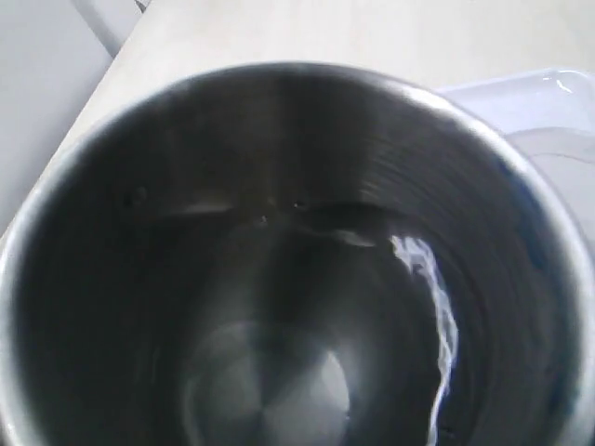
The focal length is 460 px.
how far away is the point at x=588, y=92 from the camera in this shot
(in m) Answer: about 0.374 metres
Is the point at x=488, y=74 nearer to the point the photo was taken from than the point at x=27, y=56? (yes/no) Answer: yes
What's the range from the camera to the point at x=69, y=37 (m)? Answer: about 0.697 metres
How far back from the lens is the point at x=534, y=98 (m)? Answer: about 0.391 metres
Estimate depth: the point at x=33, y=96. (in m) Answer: about 0.616 metres
